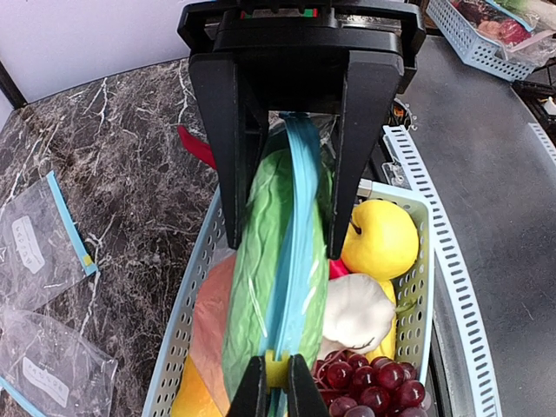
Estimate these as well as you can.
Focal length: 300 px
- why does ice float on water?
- Ice is less dense than liquid water because its molecules spread out as it freezes.
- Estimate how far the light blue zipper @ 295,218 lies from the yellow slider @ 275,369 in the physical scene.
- Approximately 2.1 inches.
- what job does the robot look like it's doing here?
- It seems to be handling a zipper bag with something green in it, probably to open or close it.
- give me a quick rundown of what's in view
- A black gripper is over a light plastic basket holding red grapes, a yellow apple-like fruit and other produce. There's a dark marbled surface with clear plastic bags on the left and a dark grey surface on the right. Another basket is partly visible at the top right.
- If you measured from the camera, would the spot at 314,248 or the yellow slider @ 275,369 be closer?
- That's the yellow slider @ 275,369.
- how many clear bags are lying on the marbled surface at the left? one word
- Two
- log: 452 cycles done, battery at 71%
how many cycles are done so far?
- 452 cycles
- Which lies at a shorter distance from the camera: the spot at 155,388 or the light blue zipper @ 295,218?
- It looks like the light blue zipper @ 295,218 is nearer.
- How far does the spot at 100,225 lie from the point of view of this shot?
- 14.1 inches, roughly.
